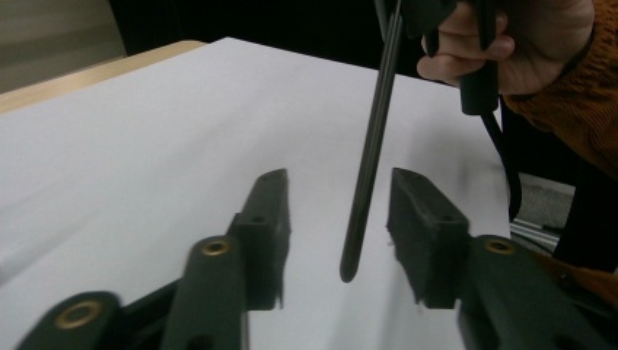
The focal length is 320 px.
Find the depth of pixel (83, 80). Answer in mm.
452 mm
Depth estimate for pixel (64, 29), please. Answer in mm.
1370 mm
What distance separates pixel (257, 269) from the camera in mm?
77 mm
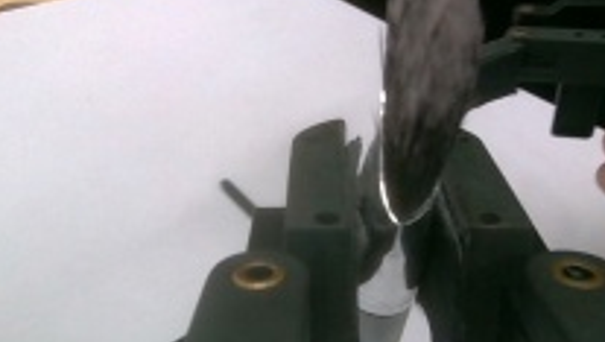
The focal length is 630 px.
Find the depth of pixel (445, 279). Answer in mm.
81 mm
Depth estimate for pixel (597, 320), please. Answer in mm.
60 mm
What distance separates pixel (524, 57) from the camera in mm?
248 mm
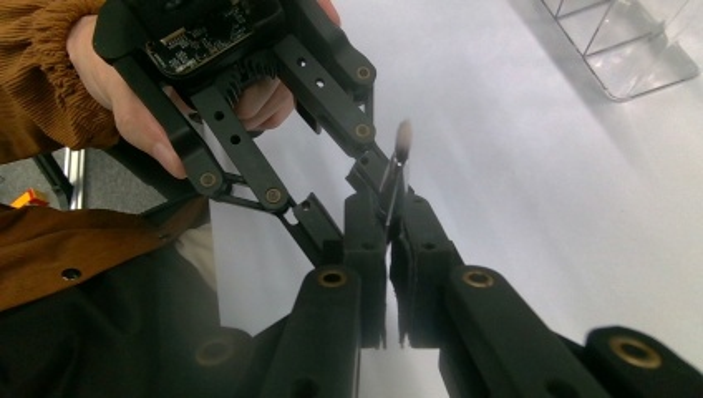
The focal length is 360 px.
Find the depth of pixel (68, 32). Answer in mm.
195 mm
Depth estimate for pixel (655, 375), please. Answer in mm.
49 mm
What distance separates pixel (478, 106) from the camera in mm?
265 mm
